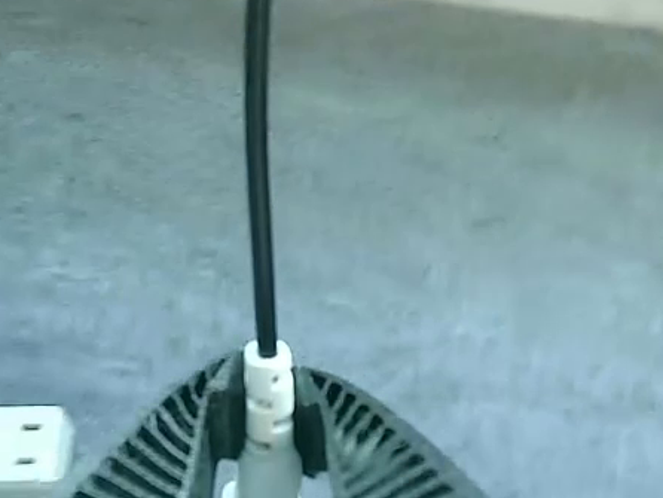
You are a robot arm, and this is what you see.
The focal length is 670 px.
- Find the depth of the white two-prong plug seen at (x=265, y=492). Measure in millimetres. Leave out the unit.
= 119
- How far into the scene is the surface at (x=454, y=405), counting from the camera? Measure in millimetres. Leave out the unit.
= 262
- The surface at (x=342, y=168) is less than 100 mm from camera, true? Return a boolean.
= False
- Is the surface at (x=246, y=336) farther from the camera than the surface at (x=558, y=58), or is it the other way around?
= surface at (x=558, y=58)
- Give me the range from the camera to the surface at (x=647, y=143). Measure in millimetres. Leave out the unit.
= 370
- Say the depth of the surface at (x=336, y=180). Measure in millimetres. Leave out the unit.
= 321
- What distance separates the surface at (x=416, y=397) from the camera? Measure in millimetres. Leave out the unit.
= 262
